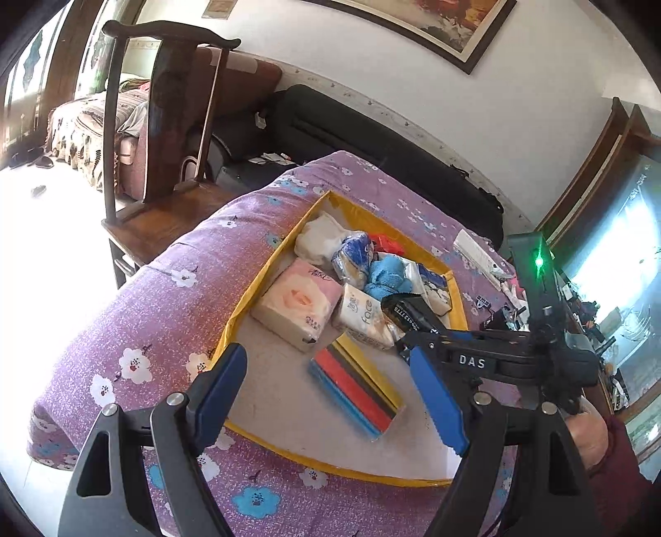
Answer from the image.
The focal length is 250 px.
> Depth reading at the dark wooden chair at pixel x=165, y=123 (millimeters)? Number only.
472
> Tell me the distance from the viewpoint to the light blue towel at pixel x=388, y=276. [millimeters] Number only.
268
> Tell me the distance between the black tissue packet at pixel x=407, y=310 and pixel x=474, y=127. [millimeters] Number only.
1863
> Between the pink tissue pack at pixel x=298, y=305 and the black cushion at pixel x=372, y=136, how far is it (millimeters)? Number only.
1564
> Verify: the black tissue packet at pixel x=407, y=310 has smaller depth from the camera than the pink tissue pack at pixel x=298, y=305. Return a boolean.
False
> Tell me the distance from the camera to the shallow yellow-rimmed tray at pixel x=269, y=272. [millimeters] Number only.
194
